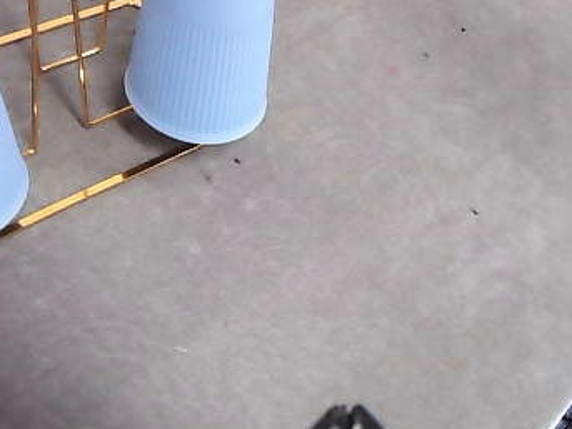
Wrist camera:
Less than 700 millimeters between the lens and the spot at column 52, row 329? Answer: Yes.
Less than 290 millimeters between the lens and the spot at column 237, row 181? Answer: No.
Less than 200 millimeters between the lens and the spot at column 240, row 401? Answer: No.
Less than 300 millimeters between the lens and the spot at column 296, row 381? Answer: No.
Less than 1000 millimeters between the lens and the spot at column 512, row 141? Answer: Yes.
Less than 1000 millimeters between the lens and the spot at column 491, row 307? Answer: Yes.
